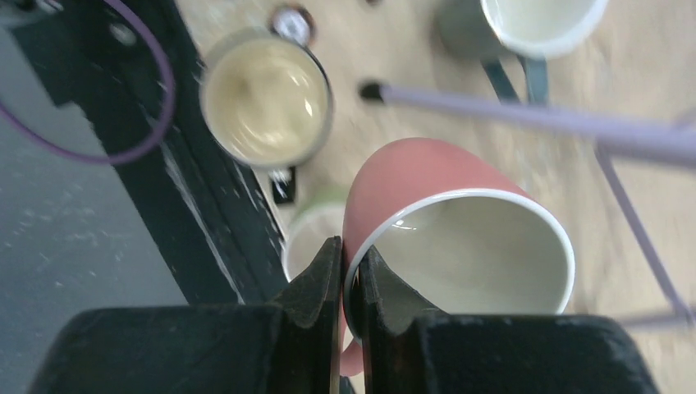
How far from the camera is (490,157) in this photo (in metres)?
0.348

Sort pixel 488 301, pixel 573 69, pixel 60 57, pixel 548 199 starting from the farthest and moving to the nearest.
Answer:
pixel 548 199
pixel 573 69
pixel 60 57
pixel 488 301

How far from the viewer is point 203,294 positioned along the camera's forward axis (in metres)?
0.350

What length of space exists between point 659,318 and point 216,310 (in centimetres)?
37.6

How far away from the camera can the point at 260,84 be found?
1.026 ft

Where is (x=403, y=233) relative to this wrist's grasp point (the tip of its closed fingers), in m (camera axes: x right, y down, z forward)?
(0.027, -0.010, 0.039)

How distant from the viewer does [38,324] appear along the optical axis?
342mm

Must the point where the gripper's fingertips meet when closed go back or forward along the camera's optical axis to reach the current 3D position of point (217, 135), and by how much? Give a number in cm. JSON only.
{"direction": "forward", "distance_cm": 9.1}

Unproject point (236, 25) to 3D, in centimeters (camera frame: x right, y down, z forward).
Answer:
(-10.0, -14.9, 30.0)

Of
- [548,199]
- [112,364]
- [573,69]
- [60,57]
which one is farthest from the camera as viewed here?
[548,199]

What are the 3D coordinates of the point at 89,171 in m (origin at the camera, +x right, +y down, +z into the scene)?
(-0.235, -0.027, 0.312)

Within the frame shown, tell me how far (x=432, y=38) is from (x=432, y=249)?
220mm

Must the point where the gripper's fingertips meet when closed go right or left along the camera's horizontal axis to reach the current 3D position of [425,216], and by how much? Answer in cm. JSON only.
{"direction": "right", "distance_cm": 3.9}

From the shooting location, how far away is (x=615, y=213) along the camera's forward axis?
1.231ft

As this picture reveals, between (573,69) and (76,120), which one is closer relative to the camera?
(76,120)

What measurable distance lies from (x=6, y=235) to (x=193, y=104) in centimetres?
20.8

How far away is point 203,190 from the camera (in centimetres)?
32.8

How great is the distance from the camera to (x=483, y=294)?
0.496ft

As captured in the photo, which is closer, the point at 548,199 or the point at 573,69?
the point at 573,69

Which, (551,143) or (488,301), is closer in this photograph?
(488,301)

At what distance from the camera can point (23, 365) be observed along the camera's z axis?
1.154ft

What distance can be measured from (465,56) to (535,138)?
120mm

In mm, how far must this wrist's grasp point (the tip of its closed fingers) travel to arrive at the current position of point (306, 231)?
109

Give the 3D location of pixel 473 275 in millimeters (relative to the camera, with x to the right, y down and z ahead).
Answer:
(53, 33, 159)

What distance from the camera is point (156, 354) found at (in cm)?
3.1

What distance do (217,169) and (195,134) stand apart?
36 millimetres

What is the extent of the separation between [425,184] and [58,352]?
0.284 feet
